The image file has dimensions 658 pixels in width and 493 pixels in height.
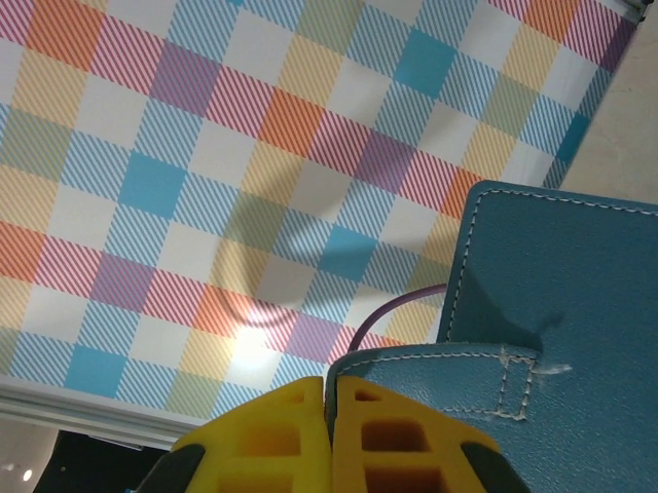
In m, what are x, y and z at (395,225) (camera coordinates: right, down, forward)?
(0.129, -0.041, 0.733)

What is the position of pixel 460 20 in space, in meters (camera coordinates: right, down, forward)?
(0.226, -0.380, 0.668)

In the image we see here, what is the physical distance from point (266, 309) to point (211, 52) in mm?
433

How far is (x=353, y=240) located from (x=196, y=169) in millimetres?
292

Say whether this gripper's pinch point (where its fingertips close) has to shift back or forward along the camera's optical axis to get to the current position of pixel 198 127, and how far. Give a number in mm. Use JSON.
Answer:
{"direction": "forward", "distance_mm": 545}

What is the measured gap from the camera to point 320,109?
663 millimetres

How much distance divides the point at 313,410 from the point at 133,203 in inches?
25.96

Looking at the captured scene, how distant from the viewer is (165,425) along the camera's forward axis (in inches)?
29.59

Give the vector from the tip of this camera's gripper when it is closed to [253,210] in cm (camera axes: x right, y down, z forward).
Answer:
(-12.1, -9.9, 59.1)

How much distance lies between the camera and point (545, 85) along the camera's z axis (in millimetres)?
719

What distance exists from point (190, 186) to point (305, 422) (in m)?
0.638

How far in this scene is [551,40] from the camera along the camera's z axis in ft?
2.305

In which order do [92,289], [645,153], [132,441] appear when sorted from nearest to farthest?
1. [645,153]
2. [92,289]
3. [132,441]

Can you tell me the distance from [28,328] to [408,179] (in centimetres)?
69.6

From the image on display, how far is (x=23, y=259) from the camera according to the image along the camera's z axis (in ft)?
2.105

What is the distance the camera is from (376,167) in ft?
2.305

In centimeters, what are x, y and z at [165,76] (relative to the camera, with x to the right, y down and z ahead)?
(-24.3, -26.2, 61.2)

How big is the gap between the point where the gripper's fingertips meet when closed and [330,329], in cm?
68.0

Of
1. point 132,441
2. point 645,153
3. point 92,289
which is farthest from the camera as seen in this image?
point 132,441

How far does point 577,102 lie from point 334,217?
1.632 feet

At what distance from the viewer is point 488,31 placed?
681mm

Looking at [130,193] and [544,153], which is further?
[544,153]

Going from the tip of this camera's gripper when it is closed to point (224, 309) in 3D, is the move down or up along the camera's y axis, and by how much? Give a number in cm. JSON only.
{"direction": "down", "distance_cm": 7.5}

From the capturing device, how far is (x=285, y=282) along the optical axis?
0.725m

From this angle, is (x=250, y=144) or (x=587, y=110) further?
(x=587, y=110)

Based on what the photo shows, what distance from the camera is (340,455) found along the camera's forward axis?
0.061m

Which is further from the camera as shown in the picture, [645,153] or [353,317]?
[353,317]
